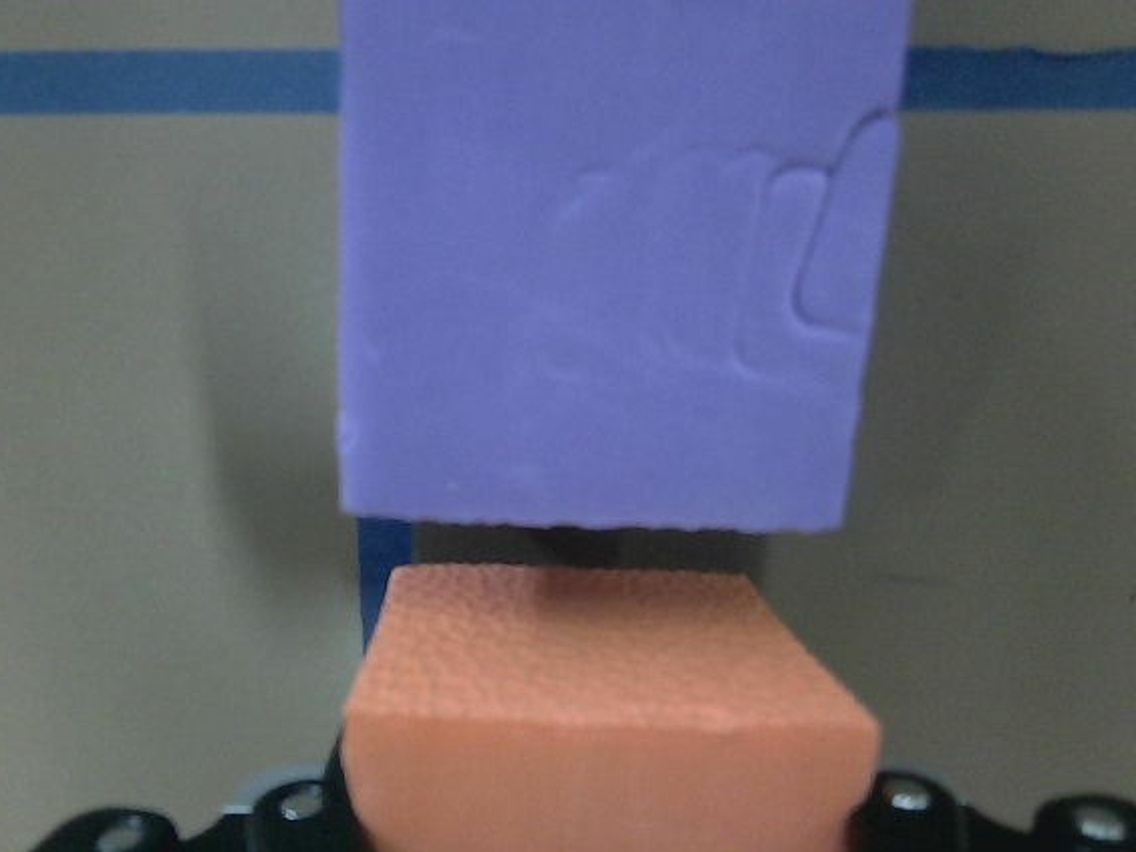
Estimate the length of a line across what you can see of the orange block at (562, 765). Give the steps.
Actual size ≈ 5.9 cm
Endpoints: (345, 765), (875, 765)
Size in the image = 875 - 345 = 530 px
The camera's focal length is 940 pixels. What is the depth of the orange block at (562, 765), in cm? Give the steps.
Depth = focal length · actual size / size in the image = 940 · 5.9 / 530 = 10.5 cm
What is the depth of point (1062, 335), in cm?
16.4
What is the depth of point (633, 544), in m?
0.174
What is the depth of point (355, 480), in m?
0.108
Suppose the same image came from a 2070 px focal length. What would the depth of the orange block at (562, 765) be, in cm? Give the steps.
Depth = focal length · actual size / size in the image = 2070 · 5.9 / 530 = 23.0 cm
